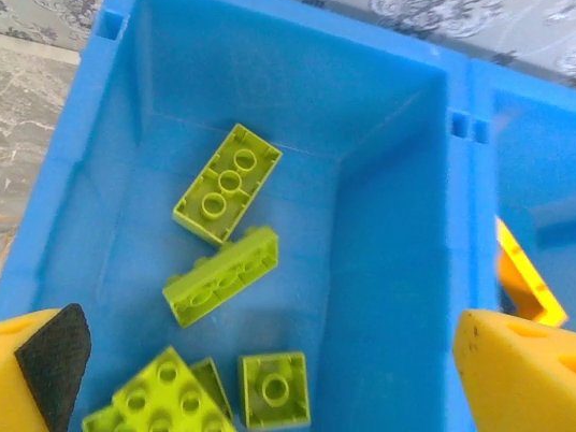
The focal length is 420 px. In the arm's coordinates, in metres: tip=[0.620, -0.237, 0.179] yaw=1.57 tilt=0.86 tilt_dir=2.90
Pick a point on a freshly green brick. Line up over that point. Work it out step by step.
Freshly green brick: pixel (273, 386)
Spot straight below the gripper: (194, 339)
Gap right in the image ≈ 0.038 m
Gap up in the image ≈ -0.022 m
Image right, in the arm's axes = (cos(yaw), sin(yaw)) = (cos(1.57), sin(1.57)) = (0.001, 1.000)
Image up, in the arm's axes = (-sin(yaw), cos(yaw)) = (-1.000, 0.001)
Move = gap right × image right + gap up × image up = 0.038 × (0.001, 1.000) + (-0.022) × (-1.000, 0.001) = (0.022, 0.038) m
New position = tip + move = (0.620, -0.237) + (0.022, 0.038) = (0.642, -0.199) m
Distance to move = √(0.022² + 0.038²) = 0.044 m
Already lined up (within 0.02 m)? 0.044 ≥ 0.02, so no
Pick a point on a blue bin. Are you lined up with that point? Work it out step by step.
Blue bin: pixel (378, 195)
Spot straight below the gripper: (194, 339)
Gap right in the image ≈ 0.083 m
Gap up in the image ≈ 0.069 m
Image right, in the arm's axes = (cos(yaw), sin(yaw)) = (cos(1.57), sin(1.57)) = (0.001, 1.000)
Image up, in the arm's axes = (-sin(yaw), cos(yaw)) = (-1.000, 0.001)
Move = gap right × image right + gap up × image up = 0.083 × (0.001, 1.000) + 0.069 × (-1.000, 0.001) = (-0.069, 0.083) m
New position = tip + move = (0.620, -0.237) + (-0.069, 0.083) = (0.551, -0.154) m
Distance to move = √((-0.069)² + 0.083²) = 0.108 m
Lined up (within 0.02 m)? 0.108 ≥ 0.02, so no
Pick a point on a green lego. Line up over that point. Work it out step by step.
Green lego: pixel (218, 198)
Spot straight below the gripper: (194, 339)
Gap right in the image ≈ 0.006 m
Gap up in the image ≈ 0.072 m
Image right, in the arm's axes = (cos(yaw), sin(yaw)) = (cos(1.57), sin(1.57)) = (0.001, 1.000)
Image up, in the arm's axes = (-sin(yaw), cos(yaw)) = (-1.000, 0.001)
Move = gap right × image right + gap up × image up = 0.006 × (0.001, 1.000) + 0.072 × (-1.000, 0.001) = (-0.072, 0.006) m
New position = tip + move = (0.620, -0.237) + (-0.072, 0.006) = (0.548, -0.231) m
Distance to move = √((-0.072)² + 0.006²) = 0.072 m
Already lined up (within 0.02 m)? 0.072 ≥ 0.02, so no
